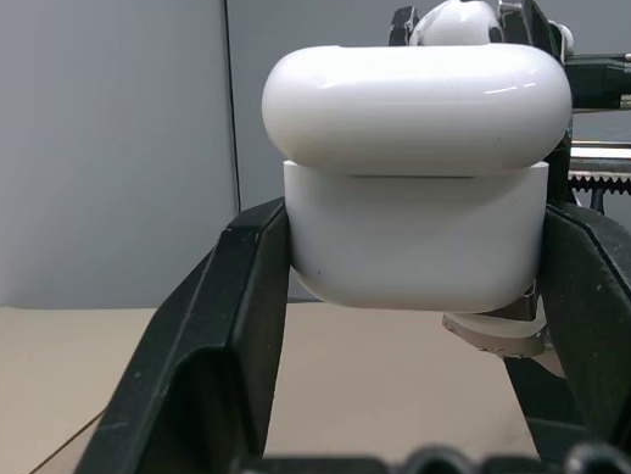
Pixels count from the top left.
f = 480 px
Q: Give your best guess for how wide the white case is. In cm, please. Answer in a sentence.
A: It's about 4.8 cm across.
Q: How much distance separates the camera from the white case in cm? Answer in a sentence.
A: The white case sits about 8.6 cm away.
